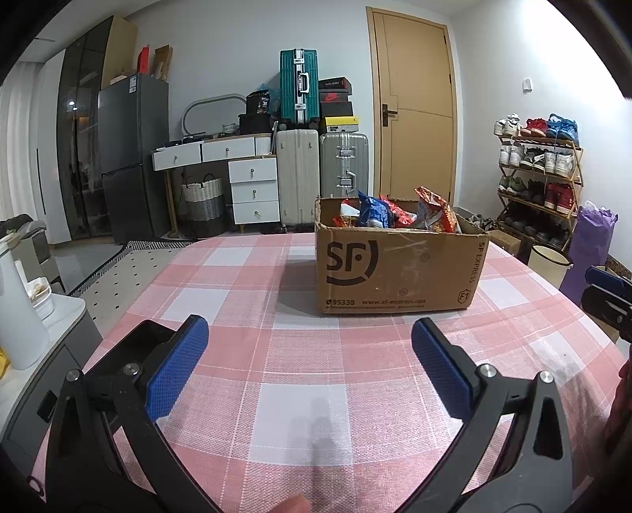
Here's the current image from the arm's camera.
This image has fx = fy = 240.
From the lens, point [423, 92] is about 1.9 metres away.
Seen from the camera, point [206, 199] lies at a depth of 1.6 metres.
Of the pair point [403, 173] and the table @ [300, 425], the one farther out is point [403, 173].
The distance from the camera to point [224, 63] is 1.5 metres.
Point [219, 229] sits 1.8 metres from the camera.
The range from the camera to point [476, 196] is 2.0 metres.
A string stretched from point [219, 229] to the table @ [300, 425] would measure 1.8 metres.
